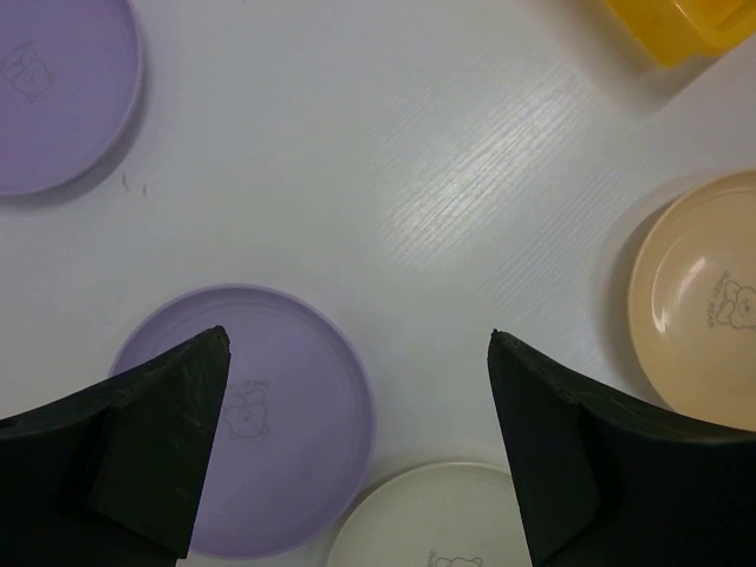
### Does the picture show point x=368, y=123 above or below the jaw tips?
Point x=368, y=123 appears above the jaw tips in the picture.

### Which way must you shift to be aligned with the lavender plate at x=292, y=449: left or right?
Left, that's it.

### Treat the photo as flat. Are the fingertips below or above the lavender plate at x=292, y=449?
In the photo, the fingertips are above the lavender plate at x=292, y=449.

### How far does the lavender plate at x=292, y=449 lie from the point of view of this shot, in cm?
Depth: 34.8 cm.

